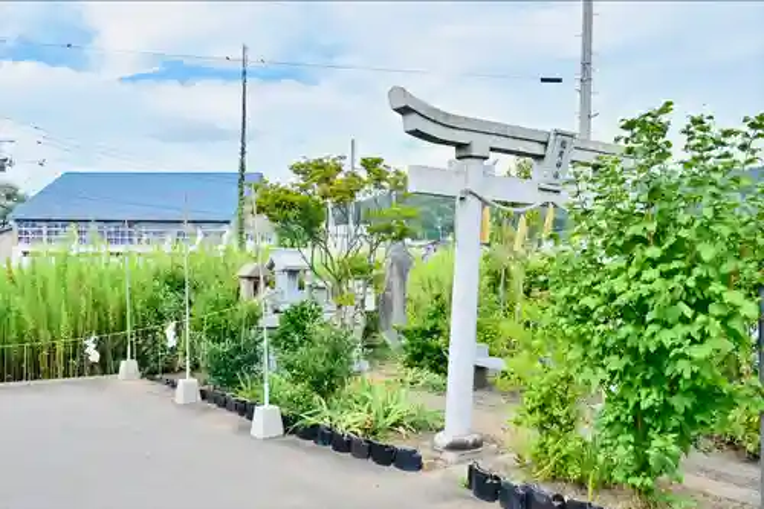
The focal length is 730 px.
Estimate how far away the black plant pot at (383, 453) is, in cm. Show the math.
Endpoints: (369, 453), (395, 453)
Actual span ≈ 15.5 cm
Span in the image = 395 - 369 = 26 px
Distance from the camera = focal length × actual span / span in the image = 730 × 15.5 / 26 = 435.2 cm
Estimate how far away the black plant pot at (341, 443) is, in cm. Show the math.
Endpoints: (340, 433), (340, 452)
Actual span ≈ 12.7 cm
Span in the image = 452 - 433 = 19 px
Distance from the camera = focal length × actual span / span in the image = 730 × 12.7 / 19 = 487.9 cm
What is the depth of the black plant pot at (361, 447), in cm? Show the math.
Endpoints: (360, 437), (360, 458)
Actual span ≈ 13.2 cm
Span in the image = 458 - 437 = 21 px
Distance from the camera = focal length × actual span / span in the image = 730 × 13.2 / 21 = 458.9 cm
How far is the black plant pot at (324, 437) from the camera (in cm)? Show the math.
Endpoints: (323, 425), (323, 446)
Actual span ≈ 13.9 cm
Span in the image = 446 - 425 = 21 px
Distance from the camera = focal length × actual span / span in the image = 730 × 13.9 / 21 = 483.2 cm
